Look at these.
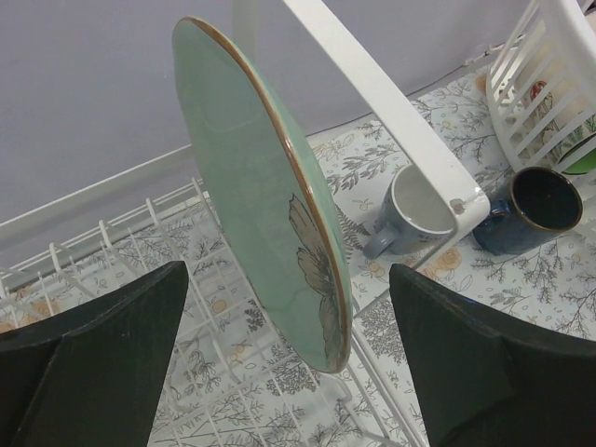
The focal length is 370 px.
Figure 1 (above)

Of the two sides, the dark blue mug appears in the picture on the right.
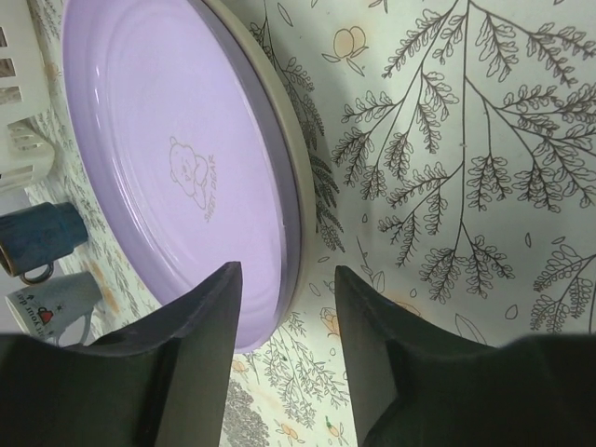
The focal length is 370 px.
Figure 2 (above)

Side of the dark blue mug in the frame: left.
